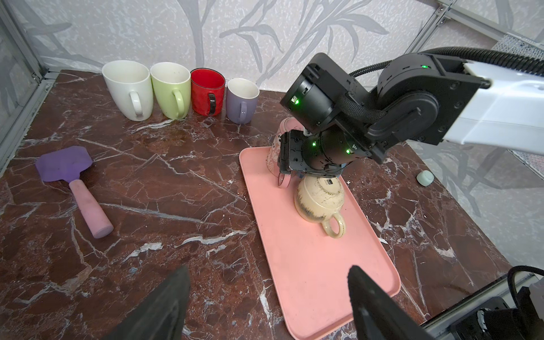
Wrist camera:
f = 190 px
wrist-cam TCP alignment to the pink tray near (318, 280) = right: 9.2 centimeters; down: 24.7 centimeters
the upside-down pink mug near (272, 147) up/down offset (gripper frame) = down: 7.1 centimeters
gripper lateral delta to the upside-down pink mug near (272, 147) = right: 1.0 centimeters
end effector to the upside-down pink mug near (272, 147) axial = 36.2 centimeters
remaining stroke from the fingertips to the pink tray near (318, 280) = 17.1 centimeters
